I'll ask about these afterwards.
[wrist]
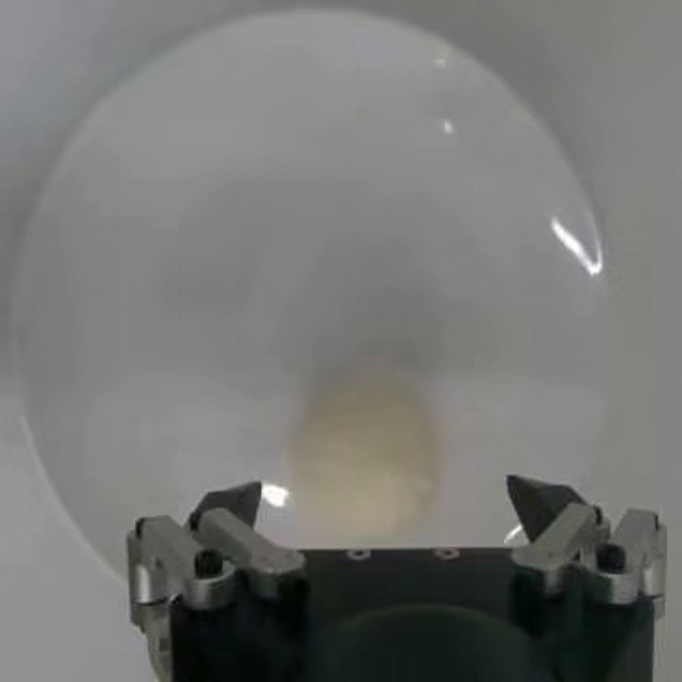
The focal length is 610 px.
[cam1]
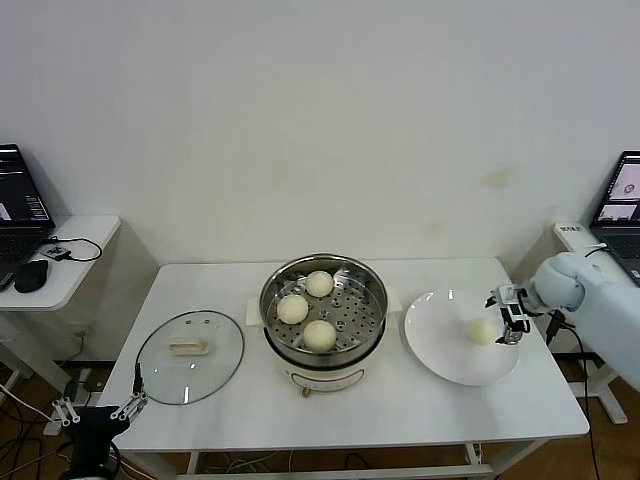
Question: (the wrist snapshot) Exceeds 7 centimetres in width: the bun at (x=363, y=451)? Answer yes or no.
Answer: yes

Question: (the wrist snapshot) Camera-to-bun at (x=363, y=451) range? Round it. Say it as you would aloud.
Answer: thirty-three centimetres

